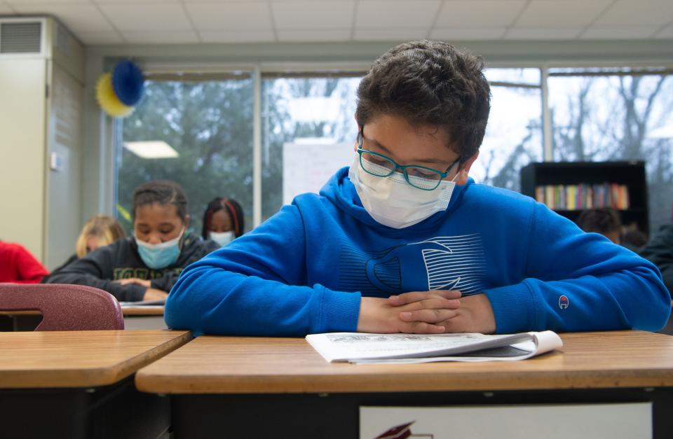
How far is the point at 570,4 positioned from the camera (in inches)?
177

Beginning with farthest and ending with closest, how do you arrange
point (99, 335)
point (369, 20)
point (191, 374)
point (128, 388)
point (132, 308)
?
point (369, 20), point (132, 308), point (99, 335), point (128, 388), point (191, 374)

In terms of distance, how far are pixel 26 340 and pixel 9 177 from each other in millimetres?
4344

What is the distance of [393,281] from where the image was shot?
1134 mm

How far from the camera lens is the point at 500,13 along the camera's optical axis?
183 inches

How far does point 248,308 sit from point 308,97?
4699mm

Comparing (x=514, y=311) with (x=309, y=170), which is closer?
(x=514, y=311)

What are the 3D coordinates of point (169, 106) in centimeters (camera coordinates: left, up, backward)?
(161, 109, -541)

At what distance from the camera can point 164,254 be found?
2.71m

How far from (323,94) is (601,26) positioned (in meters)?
2.57

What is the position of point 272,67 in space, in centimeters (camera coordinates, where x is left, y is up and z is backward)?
(61, 145, -535)

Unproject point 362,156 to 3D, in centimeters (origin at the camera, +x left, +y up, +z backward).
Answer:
(-5, 13, -113)

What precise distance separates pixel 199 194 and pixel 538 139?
332 cm

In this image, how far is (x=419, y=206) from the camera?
1133 millimetres

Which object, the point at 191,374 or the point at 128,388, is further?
the point at 128,388

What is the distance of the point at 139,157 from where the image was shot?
540cm

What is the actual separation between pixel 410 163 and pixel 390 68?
0.62 ft

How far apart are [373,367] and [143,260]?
2362 millimetres

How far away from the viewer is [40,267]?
339 centimetres

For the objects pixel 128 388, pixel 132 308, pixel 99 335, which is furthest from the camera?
pixel 132 308

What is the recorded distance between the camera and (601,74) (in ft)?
18.1

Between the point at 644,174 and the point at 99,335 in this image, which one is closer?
the point at 99,335

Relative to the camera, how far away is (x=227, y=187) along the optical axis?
17.5 feet
